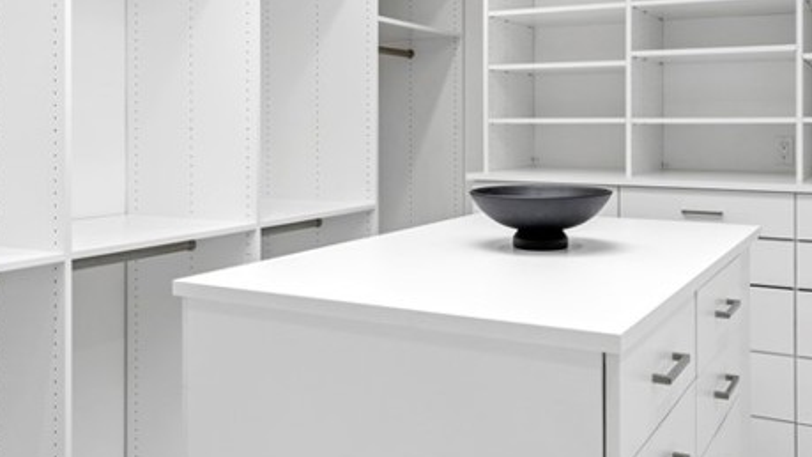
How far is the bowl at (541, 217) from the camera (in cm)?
174.2
